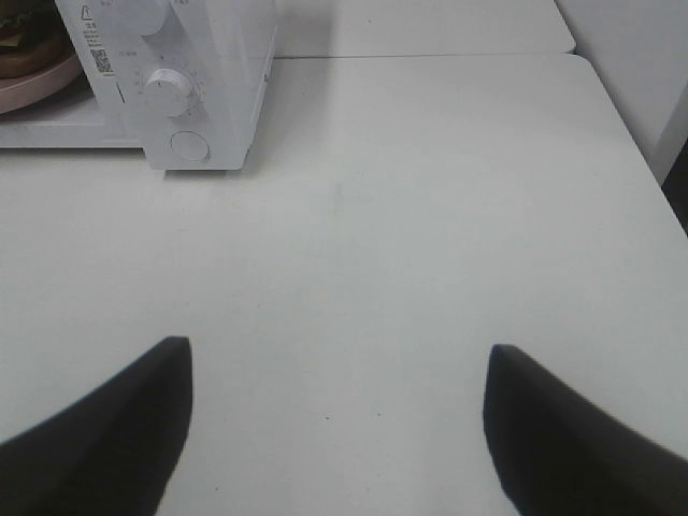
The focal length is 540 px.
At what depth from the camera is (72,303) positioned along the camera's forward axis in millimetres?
445

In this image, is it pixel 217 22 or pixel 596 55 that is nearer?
pixel 217 22

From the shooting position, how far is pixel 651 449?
0.080 metres

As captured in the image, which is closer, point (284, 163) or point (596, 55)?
point (284, 163)

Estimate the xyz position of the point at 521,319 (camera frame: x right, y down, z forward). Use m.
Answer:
(0.134, 0.061, 0.409)

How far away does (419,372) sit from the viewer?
1.260ft

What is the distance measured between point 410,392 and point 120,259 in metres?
0.276

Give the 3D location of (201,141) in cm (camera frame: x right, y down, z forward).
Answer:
(-13.5, -9.2, 51.0)

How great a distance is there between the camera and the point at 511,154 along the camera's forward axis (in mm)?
539

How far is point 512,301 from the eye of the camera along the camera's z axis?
0.421 meters

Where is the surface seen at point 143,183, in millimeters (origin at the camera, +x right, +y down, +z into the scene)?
(-202, -56, 542)

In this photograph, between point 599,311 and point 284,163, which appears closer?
point 599,311

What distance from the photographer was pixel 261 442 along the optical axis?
35.8cm

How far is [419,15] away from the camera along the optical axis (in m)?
0.739

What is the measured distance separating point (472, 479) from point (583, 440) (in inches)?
11.04

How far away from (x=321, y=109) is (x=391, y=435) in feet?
1.249

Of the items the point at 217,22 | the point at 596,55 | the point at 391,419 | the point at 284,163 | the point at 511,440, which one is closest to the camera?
the point at 511,440

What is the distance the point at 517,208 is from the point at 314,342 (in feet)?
0.736

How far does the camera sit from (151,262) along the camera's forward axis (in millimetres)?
470

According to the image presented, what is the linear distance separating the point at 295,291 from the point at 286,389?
8.6cm

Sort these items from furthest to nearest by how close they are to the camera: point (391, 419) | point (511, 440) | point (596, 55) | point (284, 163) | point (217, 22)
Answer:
point (596, 55) > point (284, 163) > point (217, 22) > point (391, 419) > point (511, 440)

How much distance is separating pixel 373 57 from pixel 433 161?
0.211 metres

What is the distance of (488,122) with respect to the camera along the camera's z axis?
57.6cm
